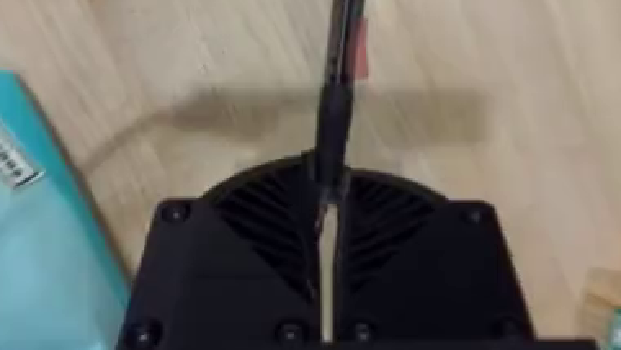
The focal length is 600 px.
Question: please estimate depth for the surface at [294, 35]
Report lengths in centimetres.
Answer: roughly 31.3 cm

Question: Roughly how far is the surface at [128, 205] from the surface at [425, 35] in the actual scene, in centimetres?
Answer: roughly 18.3 cm

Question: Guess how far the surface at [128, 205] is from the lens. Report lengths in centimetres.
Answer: roughly 31.8 cm

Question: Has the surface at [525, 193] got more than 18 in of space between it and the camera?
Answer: no

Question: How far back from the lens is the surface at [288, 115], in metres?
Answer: roughly 0.320 m

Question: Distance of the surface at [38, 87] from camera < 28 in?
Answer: yes

